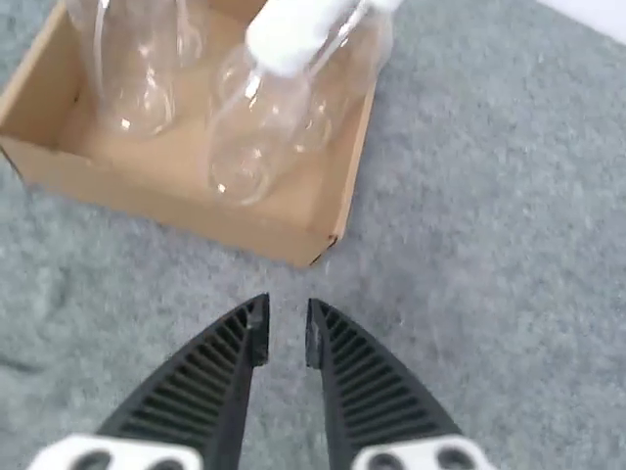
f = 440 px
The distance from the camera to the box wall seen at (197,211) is 0.209 meters.
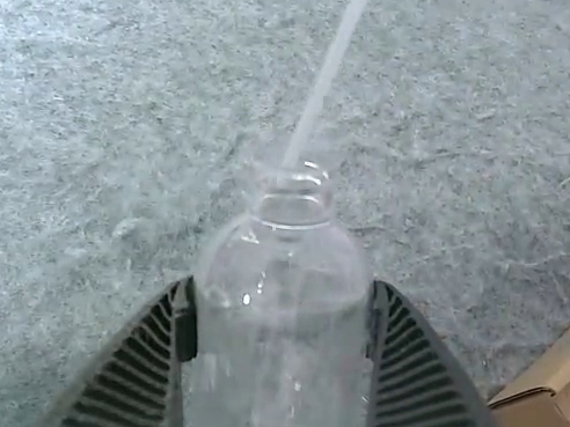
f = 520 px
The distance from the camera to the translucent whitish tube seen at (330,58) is 0.330 meters.
